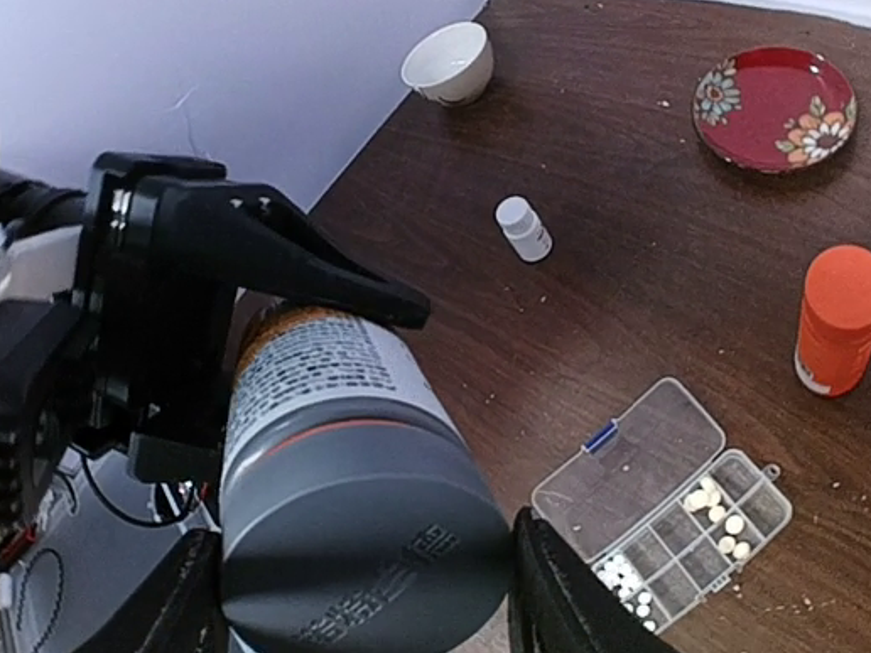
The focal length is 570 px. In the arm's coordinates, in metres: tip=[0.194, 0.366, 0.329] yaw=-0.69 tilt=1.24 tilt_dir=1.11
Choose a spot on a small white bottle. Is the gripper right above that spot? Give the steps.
Small white bottle: pixel (524, 228)
Spot straight below the gripper: (366, 554)
Offset right in the picture ~ -0.017 m (as if seen from straight overhead; perspective puts the point's pixel right of the landing spot)
Offset up in the picture ~ 0.308 m
Picture right, in the arm's axes = (cos(yaw), sin(yaw)) = (cos(-0.69), sin(-0.69)) = (0.771, -0.637)
Picture up, in the arm's axes = (-sin(yaw), cos(yaw)) = (0.637, 0.771)
Move = offset right * picture right + offset up * picture up = -0.017 * (0.771, -0.637) + 0.308 * (0.637, 0.771) = (0.183, 0.248) m
Target = tip + move = (0.194, 0.366) + (0.183, 0.248) = (0.377, 0.614) m
Length of the move = sqrt(0.183**2 + 0.248**2) = 0.308 m
Lined up (within 0.02 m)? 0.308 >= 0.02, so no
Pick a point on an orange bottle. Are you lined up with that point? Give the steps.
Orange bottle: pixel (846, 287)
Spot straight below the gripper: (366, 554)
Offset right in the picture ~ 0.166 m
Offset up in the picture ~ 0.115 m
Picture right, in the arm's axes = (cos(yaw), sin(yaw)) = (cos(-0.69), sin(-0.69)) = (0.771, -0.637)
Picture up, in the arm's axes = (-sin(yaw), cos(yaw)) = (0.637, 0.771)
Move = offset right * picture right + offset up * picture up = 0.166 * (0.771, -0.637) + 0.115 * (0.637, 0.771) = (0.201, -0.017) m
Target = tip + move = (0.194, 0.366) + (0.201, -0.017) = (0.395, 0.349) m
Length of the move = sqrt(0.201**2 + (-0.017)**2) = 0.202 m
Lined up (within 0.02 m)? 0.202 >= 0.02, so no
